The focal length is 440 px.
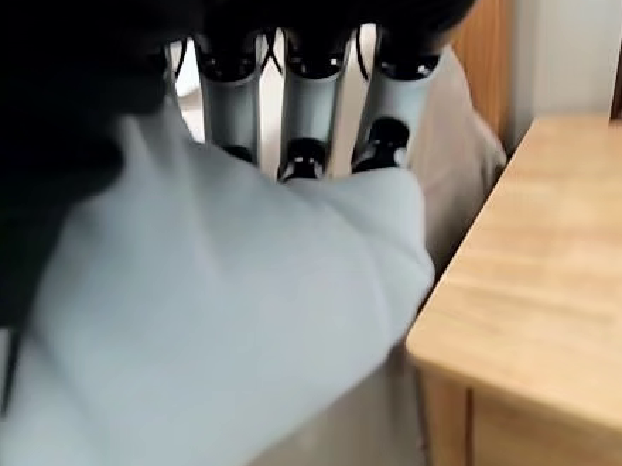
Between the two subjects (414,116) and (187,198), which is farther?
(414,116)

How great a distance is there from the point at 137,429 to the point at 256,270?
3.6 centimetres

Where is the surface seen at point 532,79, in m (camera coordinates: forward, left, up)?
(0.835, -0.380, 0.266)

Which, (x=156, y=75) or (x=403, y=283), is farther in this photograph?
(x=403, y=283)

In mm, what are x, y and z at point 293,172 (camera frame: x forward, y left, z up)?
(153, 6, 21)

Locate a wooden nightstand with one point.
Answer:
(591,290)

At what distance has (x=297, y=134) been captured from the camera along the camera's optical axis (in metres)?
0.151

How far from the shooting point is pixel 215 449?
0.088 meters

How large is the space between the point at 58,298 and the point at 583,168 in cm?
70.5

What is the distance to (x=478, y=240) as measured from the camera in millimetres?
555

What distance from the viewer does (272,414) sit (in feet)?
0.312

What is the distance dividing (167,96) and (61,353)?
0.047 m

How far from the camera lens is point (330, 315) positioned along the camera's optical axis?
10.2 centimetres

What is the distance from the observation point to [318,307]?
0.099 meters

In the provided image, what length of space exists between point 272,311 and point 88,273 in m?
0.036

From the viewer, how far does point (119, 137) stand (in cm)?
6.4

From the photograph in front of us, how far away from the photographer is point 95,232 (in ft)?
0.227

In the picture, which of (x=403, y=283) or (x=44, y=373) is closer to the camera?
(x=44, y=373)
